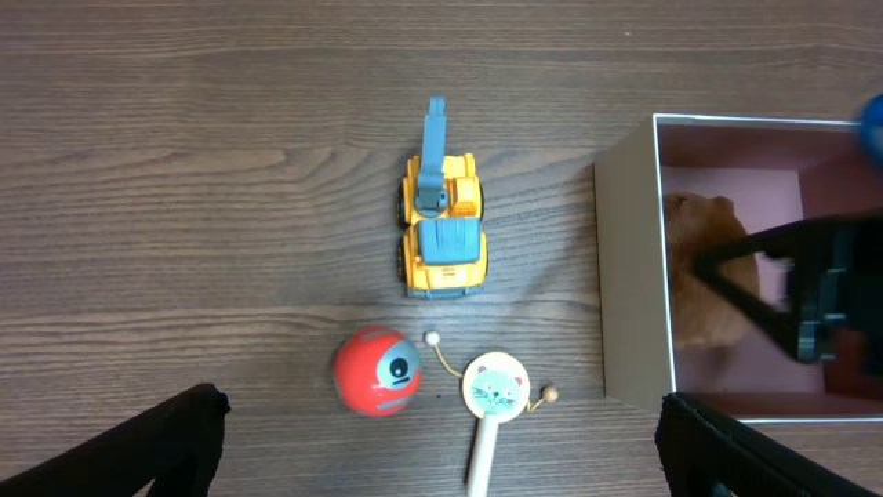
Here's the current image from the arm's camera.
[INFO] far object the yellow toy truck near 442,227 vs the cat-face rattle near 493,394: The cat-face rattle.
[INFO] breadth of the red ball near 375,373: 5.5cm.
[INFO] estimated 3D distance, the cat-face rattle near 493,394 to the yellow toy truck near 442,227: 13.3cm.
